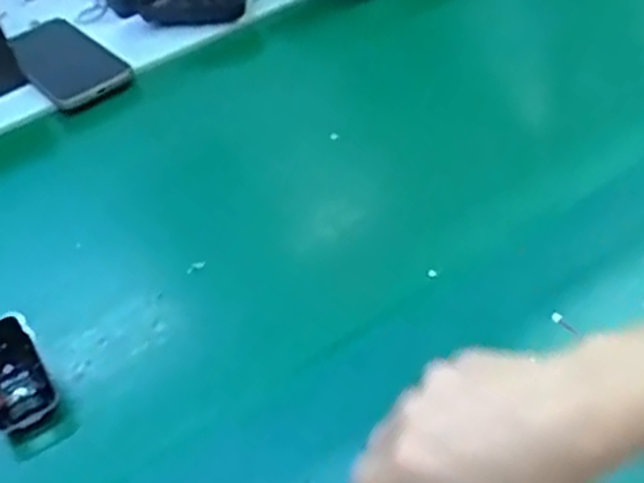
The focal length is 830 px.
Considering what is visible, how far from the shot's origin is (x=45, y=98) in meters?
0.759

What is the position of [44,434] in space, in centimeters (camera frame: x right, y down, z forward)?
(-17.1, 12.0, 51.8)

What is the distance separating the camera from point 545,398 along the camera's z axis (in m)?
0.343

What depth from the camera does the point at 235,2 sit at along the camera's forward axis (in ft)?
2.724

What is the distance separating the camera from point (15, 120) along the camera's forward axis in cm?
75.9

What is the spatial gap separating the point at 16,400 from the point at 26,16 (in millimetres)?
544

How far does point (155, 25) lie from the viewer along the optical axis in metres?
0.835

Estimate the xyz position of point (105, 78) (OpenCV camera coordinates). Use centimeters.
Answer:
(-20.1, -15.2, 78.0)

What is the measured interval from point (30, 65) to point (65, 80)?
5.9 cm

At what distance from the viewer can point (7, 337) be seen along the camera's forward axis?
0.529 m

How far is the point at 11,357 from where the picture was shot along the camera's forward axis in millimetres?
527

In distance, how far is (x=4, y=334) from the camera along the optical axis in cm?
53.1

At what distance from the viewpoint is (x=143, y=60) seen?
2.561 feet

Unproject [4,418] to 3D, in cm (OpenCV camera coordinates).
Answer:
(-19.1, 10.7, 50.6)
